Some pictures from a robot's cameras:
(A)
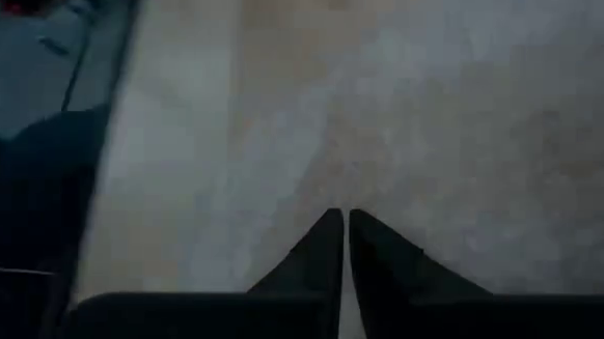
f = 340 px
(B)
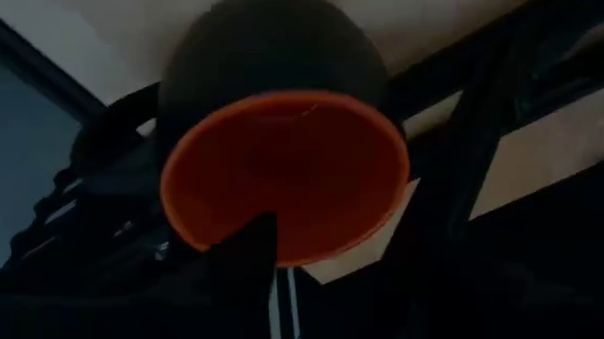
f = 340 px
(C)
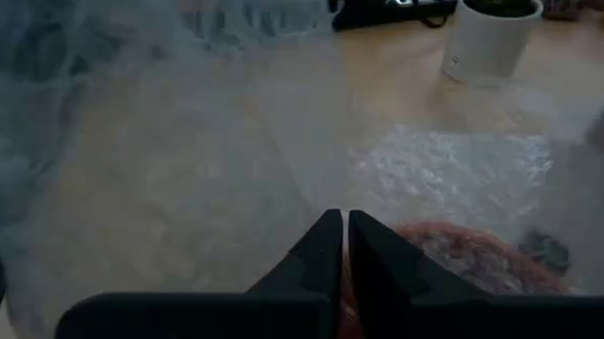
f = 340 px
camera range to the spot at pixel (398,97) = 14.0in
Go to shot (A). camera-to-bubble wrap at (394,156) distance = 5.5in
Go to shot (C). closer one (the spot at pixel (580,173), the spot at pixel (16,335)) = the spot at pixel (16,335)
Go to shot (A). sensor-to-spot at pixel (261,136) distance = 7.2in
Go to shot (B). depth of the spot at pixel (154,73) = 7.6in
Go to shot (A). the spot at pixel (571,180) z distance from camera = 4.1in
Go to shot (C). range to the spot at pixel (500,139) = 12.1in
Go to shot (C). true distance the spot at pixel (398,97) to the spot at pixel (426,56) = 3.6in
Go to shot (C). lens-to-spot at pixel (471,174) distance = 11.1in
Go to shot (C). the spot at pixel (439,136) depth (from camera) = 12.3in
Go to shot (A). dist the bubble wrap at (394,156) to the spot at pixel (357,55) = 2.4in
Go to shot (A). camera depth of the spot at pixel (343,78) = 6.7in
